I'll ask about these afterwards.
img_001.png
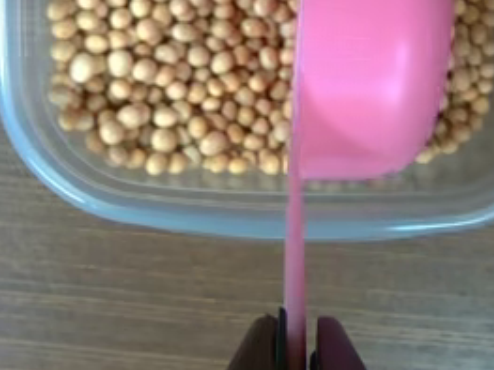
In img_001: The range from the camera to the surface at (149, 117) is 17.9 centimeters.
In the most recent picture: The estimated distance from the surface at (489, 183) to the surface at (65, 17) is 12.8 centimeters.
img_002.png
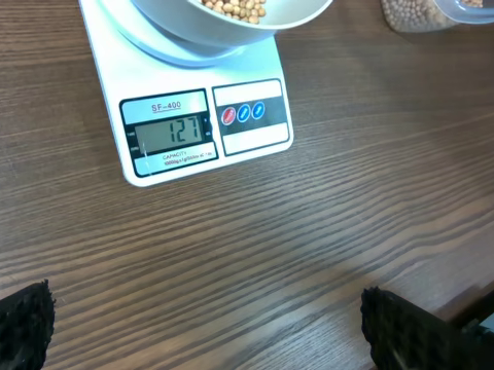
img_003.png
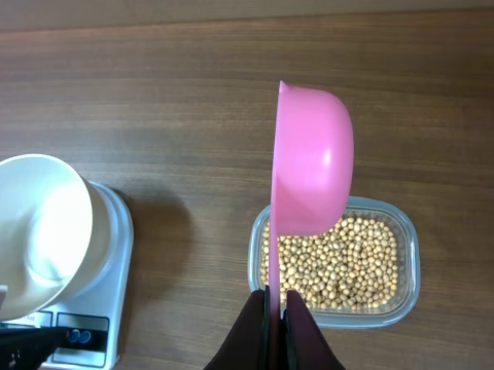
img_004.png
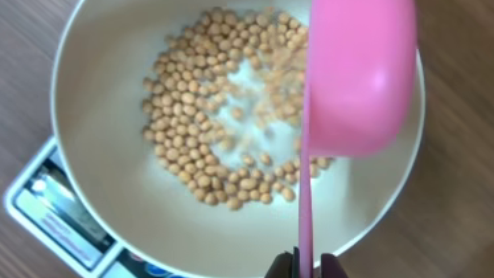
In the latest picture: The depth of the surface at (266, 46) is 25.2 centimeters.
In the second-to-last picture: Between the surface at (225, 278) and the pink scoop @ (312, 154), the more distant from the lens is the surface at (225, 278).
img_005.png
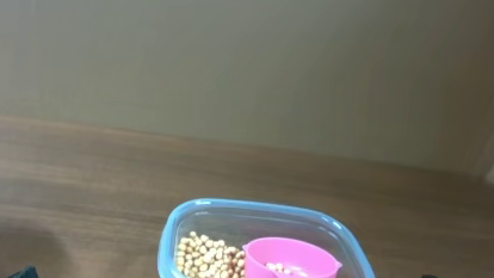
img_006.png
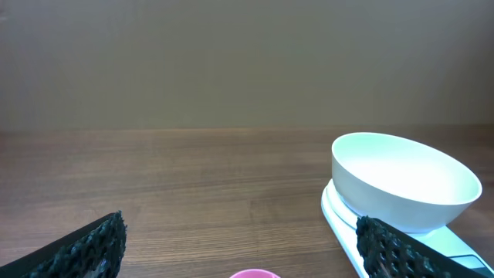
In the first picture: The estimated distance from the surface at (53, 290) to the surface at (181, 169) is 10.0 centimeters.
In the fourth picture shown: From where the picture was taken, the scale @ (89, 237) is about 28.6 centimeters away.
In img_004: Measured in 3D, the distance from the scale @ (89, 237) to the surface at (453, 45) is 27.6 centimeters.
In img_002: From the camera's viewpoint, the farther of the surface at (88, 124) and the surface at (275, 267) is the surface at (275, 267).
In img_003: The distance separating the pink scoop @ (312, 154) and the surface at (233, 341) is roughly 5.9 centimeters.
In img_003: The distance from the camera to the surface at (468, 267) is 34.4 centimeters.
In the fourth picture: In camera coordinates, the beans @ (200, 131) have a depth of 25.4 centimeters.
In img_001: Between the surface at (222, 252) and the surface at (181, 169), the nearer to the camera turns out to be the surface at (181, 169).
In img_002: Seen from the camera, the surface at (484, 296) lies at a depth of 45.6 centimeters.
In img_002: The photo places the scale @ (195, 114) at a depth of 25.0 centimeters.
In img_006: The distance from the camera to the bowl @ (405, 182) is 36.7 centimeters.
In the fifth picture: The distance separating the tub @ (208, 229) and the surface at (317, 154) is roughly 36.7 centimeters.
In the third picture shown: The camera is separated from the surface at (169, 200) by 44.1 centimeters.
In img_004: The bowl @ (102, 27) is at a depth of 21.5 centimeters.
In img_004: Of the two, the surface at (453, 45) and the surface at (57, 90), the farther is the surface at (453, 45).
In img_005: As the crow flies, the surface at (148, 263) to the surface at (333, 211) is 25.7 centimeters.
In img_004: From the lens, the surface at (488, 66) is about 28.5 centimeters away.
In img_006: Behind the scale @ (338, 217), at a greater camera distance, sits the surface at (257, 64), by 24.1 centimeters.
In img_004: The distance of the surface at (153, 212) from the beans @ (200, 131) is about 5.3 centimeters.
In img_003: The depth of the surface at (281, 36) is 47.6 centimeters.
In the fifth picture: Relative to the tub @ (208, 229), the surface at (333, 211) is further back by 16.9 centimeters.
